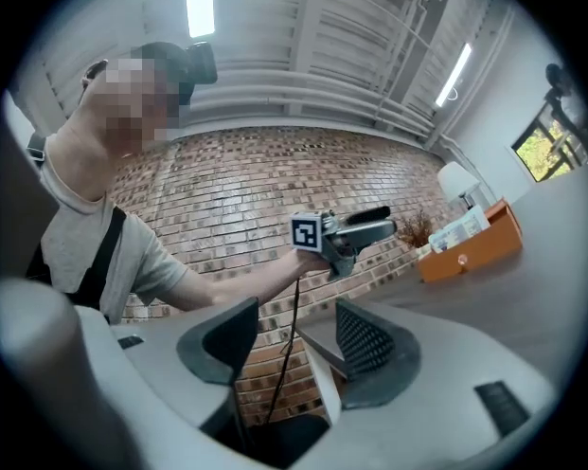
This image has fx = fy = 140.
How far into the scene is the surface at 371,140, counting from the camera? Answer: 57.3 inches.
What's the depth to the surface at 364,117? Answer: 70.2 inches.
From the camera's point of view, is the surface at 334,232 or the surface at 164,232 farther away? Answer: The surface at 164,232.
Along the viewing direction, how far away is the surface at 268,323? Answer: 19.8 inches.
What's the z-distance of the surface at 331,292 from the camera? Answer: 23.6 inches.
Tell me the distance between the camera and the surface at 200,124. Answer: 42.9 inches.
